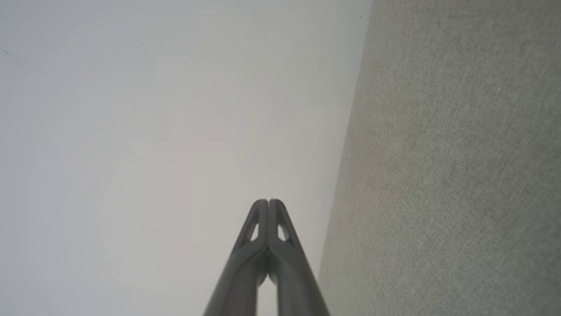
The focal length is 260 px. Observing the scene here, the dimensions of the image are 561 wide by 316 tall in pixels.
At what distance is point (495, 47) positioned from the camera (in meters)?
0.14

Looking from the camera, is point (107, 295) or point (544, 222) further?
point (107, 295)

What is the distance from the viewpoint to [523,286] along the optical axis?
125 millimetres

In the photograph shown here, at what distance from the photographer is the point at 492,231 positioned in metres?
0.14

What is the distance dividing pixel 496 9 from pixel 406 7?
102 millimetres

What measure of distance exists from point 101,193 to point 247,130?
0.35m

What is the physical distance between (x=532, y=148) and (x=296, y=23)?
45.7 centimetres

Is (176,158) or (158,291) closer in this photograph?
(176,158)

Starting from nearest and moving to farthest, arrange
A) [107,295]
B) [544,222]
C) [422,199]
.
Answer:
1. [544,222]
2. [422,199]
3. [107,295]

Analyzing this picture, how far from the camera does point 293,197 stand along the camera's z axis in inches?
25.16

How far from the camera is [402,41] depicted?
23.3cm

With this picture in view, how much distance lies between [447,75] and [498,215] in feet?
0.30

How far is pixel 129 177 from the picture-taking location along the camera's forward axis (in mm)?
534

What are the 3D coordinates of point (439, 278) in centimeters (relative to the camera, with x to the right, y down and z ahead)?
(10.7, 8.2, 17.9)

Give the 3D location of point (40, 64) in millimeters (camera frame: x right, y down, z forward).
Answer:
(-424, -166, 424)

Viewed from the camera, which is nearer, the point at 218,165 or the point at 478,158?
the point at 478,158

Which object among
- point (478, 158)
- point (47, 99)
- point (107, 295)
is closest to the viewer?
point (478, 158)

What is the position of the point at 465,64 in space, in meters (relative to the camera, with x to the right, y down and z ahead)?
(0.111, -0.056, 0.160)

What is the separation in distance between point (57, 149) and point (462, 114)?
639 mm

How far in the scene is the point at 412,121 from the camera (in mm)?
212

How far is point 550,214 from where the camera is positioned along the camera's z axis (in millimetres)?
114

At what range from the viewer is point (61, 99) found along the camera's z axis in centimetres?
45.1

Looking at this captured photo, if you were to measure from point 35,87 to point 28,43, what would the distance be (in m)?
0.07
